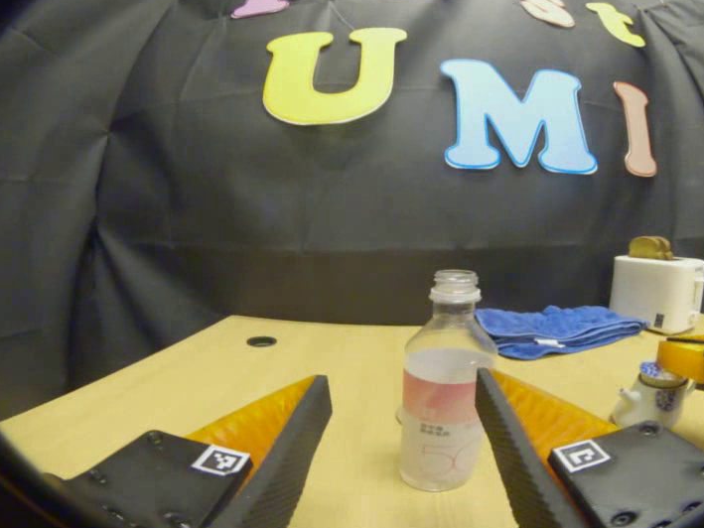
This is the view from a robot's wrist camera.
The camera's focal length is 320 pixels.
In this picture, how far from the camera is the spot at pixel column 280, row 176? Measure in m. 0.686 m
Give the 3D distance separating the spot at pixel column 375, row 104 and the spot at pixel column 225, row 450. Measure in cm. 75.0 cm
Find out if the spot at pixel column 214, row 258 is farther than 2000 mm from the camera no
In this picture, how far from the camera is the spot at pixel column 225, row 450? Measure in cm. 7.8 cm
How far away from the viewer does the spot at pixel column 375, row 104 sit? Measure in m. 0.646 m
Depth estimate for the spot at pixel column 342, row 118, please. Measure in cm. 65.5 cm
